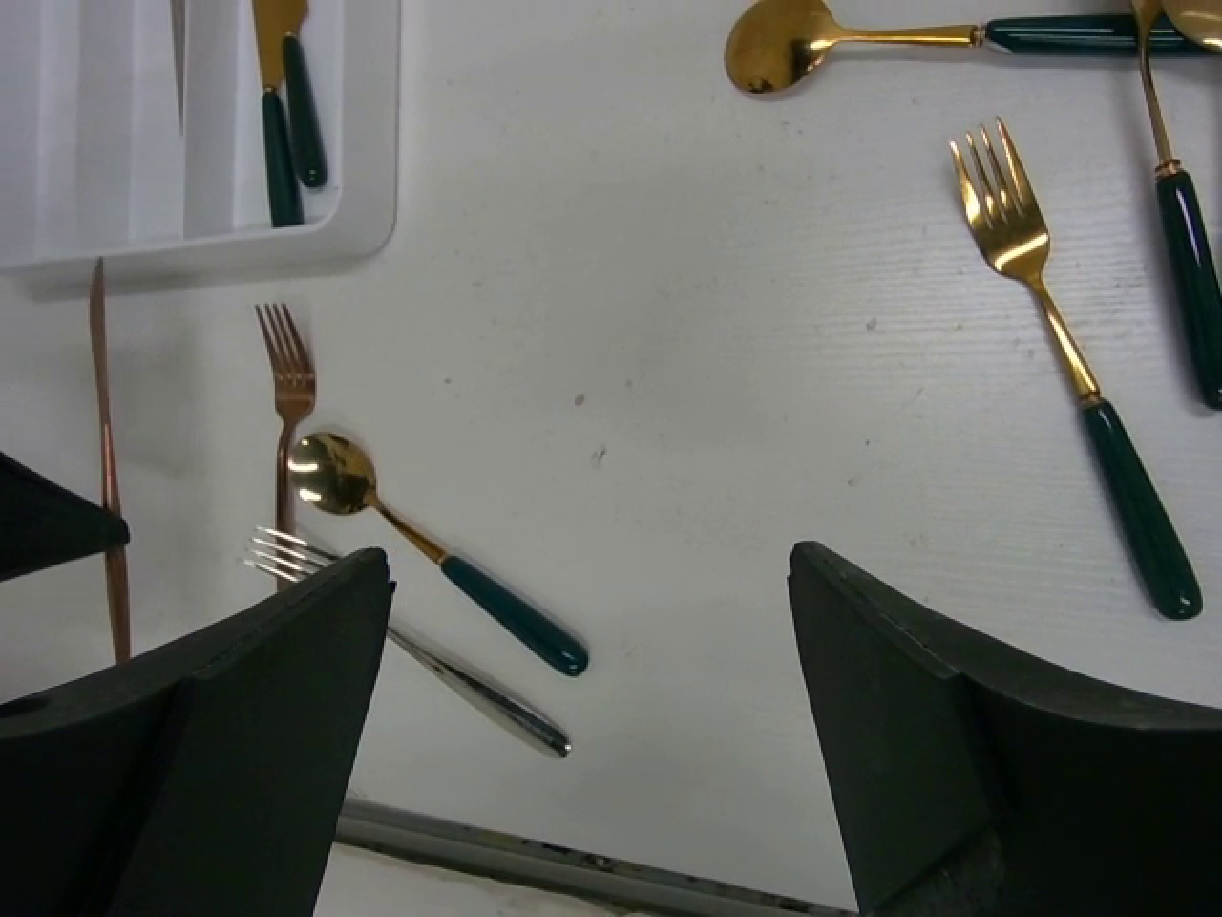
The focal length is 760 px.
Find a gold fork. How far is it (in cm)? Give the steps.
Pixel: (1007, 224)
Endpoints: (970, 134), (1173, 617)
Size in pixels = sqrt((1173 - 970)**2 + (617 - 134)**2) = 524 px
Real size ~ 19.4 cm
Depth = focal length * real size / size in pixels = 760 * 19.4 / 524 = 28.1 cm
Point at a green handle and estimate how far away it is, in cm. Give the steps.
Pixel: (1156, 549)
Endpoints: (1092, 403), (1185, 617)
Size in pixels = sqrt((1185 - 1092)**2 + (617 - 403)**2) = 233 px
Real size ~ 8.1 cm
Depth = focal length * real size / size in pixels = 760 * 8.1 / 233 = 26.4 cm
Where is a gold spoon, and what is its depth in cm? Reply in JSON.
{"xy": [783, 39], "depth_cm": 31.3}
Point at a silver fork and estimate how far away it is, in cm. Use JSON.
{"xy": [281, 554], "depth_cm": 40.1}
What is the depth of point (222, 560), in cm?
41.6
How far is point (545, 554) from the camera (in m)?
0.352
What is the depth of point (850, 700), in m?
0.110
